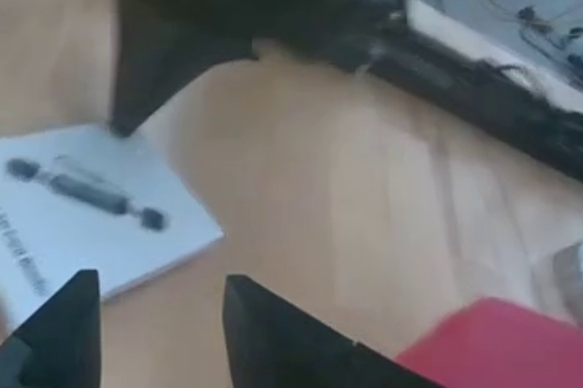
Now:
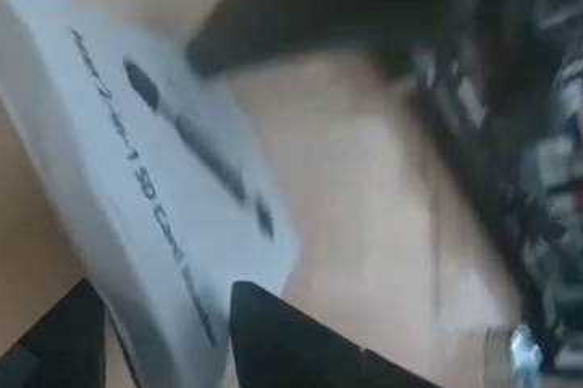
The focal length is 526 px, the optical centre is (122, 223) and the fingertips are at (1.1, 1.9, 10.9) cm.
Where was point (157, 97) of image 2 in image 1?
[36, 171]
